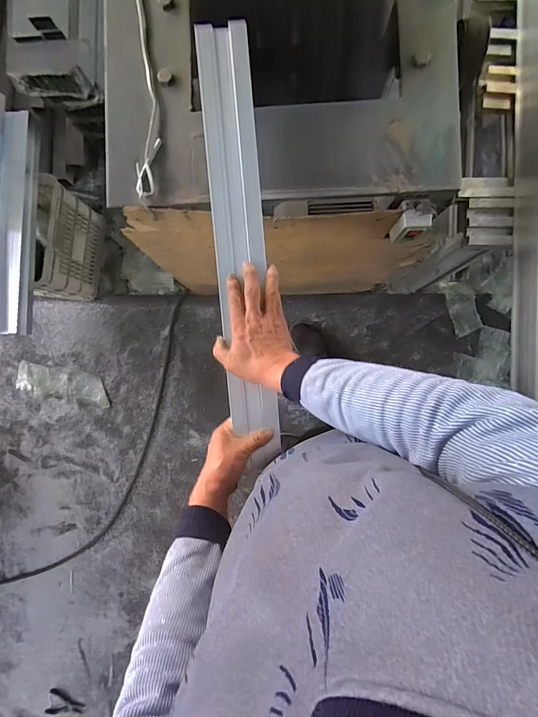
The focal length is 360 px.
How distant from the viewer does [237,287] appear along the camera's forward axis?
55.8 cm

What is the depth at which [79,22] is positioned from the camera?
1008mm

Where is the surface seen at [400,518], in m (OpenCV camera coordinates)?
(0.084, 0.102, 0.230)

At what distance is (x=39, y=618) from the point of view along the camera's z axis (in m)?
1.462

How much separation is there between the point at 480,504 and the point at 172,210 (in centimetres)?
62.2

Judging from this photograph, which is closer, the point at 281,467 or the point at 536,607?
the point at 536,607

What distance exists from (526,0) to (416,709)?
125.6 cm

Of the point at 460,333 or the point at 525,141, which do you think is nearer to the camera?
the point at 525,141

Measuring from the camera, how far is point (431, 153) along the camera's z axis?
2.056 feet

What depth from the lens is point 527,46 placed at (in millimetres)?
787

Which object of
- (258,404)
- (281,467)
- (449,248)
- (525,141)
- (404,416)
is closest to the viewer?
(404,416)

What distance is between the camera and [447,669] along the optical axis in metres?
0.149

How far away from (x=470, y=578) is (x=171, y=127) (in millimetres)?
746

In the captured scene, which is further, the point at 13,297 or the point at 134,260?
the point at 134,260

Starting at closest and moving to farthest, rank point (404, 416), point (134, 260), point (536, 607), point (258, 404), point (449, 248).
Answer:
1. point (536, 607)
2. point (404, 416)
3. point (258, 404)
4. point (449, 248)
5. point (134, 260)

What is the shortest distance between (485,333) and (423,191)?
1054mm

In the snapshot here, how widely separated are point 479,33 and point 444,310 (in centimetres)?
95.8

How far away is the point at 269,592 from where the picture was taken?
0.268m

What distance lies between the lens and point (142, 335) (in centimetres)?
145.2

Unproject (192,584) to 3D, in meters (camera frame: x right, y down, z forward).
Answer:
(-0.089, 0.263, 0.420)

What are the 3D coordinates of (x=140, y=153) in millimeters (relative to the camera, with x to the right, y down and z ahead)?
(-223, -356, 628)

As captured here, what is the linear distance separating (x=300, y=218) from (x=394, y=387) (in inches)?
15.66

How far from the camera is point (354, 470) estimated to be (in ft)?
1.104
